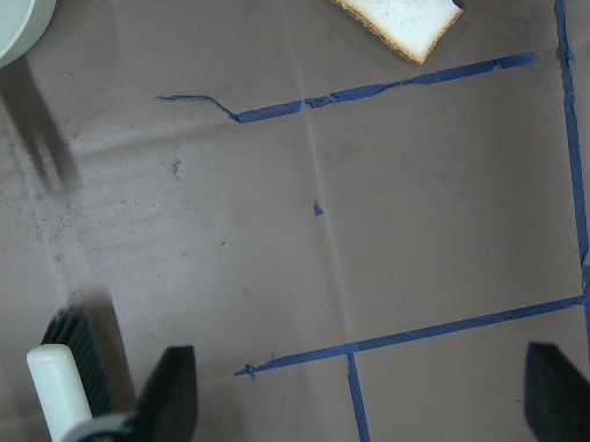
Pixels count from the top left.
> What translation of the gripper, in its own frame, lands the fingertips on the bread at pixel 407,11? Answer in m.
0.061 m right, 0.150 m up, 0.309 m forward
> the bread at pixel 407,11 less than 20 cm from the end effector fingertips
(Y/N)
N
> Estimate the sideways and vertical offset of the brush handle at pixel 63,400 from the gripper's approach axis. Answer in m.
0.229 m left, 0.177 m down
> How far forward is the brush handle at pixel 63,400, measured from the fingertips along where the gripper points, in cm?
~28.0 cm
